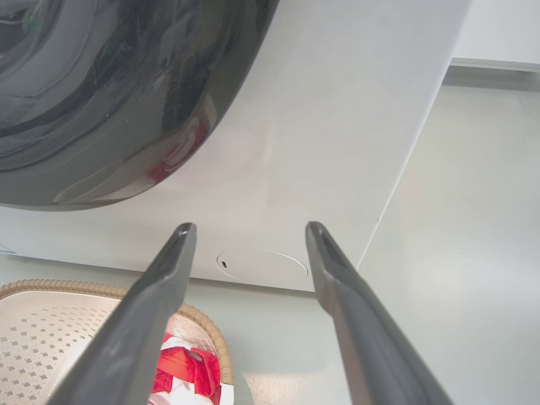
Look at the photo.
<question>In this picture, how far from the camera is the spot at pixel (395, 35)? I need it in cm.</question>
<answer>15</answer>
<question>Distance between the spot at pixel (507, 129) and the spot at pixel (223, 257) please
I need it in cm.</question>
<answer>75</answer>
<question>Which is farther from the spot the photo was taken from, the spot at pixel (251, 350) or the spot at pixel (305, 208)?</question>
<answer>spot at pixel (251, 350)</answer>
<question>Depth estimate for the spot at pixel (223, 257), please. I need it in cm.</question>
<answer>35</answer>
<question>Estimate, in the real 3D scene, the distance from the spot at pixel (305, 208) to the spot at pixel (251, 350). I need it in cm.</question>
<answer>24</answer>
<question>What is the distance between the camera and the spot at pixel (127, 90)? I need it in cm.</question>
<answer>17</answer>
